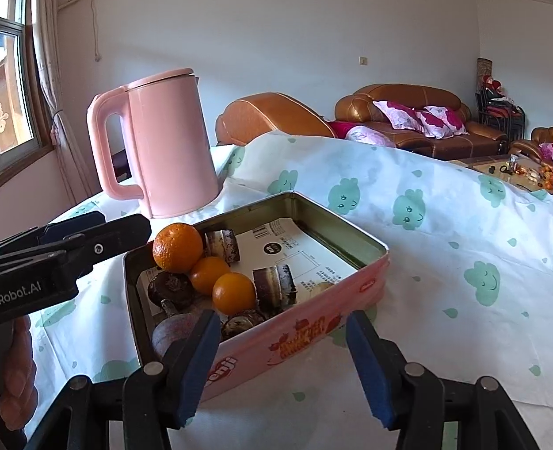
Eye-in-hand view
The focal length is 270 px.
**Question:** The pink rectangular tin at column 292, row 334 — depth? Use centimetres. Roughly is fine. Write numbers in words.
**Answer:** Seventeen centimetres

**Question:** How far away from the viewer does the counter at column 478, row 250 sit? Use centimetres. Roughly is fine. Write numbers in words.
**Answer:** Twenty-five centimetres

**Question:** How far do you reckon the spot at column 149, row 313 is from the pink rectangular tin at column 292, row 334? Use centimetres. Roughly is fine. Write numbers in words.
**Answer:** Thirteen centimetres

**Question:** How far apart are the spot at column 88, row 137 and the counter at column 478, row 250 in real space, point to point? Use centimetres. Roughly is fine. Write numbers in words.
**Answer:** Two hundred forty-two centimetres

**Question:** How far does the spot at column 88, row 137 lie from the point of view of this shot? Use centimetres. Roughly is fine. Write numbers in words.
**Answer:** One hundred seventy-four centimetres

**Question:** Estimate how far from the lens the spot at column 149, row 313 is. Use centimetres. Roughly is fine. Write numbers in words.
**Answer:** Twenty-one centimetres

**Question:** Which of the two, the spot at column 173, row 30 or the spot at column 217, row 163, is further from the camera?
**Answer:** The spot at column 173, row 30

